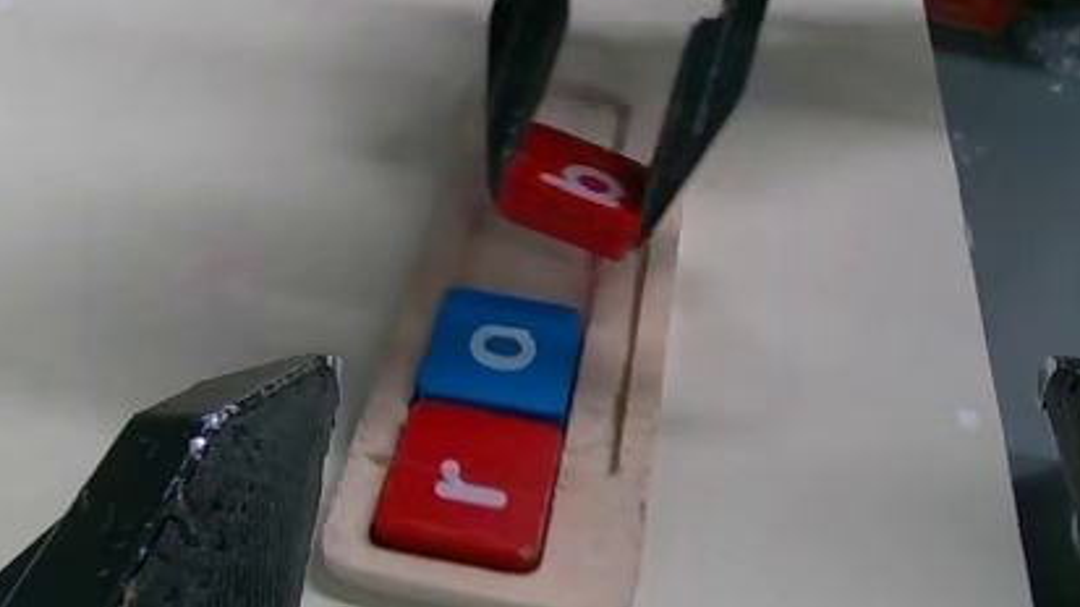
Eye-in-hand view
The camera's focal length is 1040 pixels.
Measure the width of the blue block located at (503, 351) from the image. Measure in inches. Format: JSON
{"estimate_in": 1.3}
